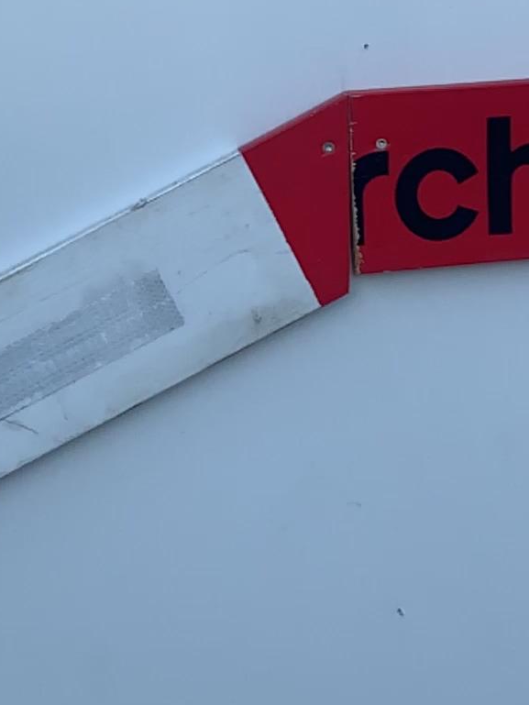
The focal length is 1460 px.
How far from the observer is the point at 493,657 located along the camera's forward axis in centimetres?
131

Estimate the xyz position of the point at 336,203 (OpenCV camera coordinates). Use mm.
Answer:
(57, -118, 1157)

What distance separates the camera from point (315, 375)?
121 centimetres

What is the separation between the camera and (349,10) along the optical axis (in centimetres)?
114

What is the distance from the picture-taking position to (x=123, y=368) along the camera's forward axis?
3.87 ft

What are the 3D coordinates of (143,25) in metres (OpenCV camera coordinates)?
(-0.09, -0.25, 1.12)

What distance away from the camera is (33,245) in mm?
1161

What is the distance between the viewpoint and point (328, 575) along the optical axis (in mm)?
1265

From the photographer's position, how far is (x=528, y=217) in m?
1.18

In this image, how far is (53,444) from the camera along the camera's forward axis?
1195 millimetres

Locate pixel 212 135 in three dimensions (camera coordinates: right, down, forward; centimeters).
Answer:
(-4, -17, 115)

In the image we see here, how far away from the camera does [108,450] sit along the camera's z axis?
1208mm
